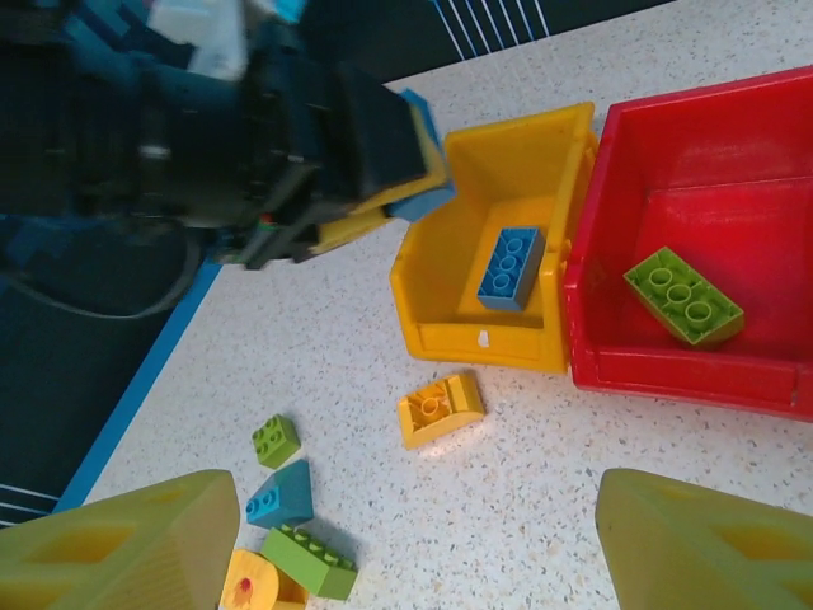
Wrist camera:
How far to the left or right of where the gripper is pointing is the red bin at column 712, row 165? 19.7 cm to the right
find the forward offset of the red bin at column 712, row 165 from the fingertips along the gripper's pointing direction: 26.5 cm
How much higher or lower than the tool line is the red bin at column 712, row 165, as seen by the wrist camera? 1.4 cm up
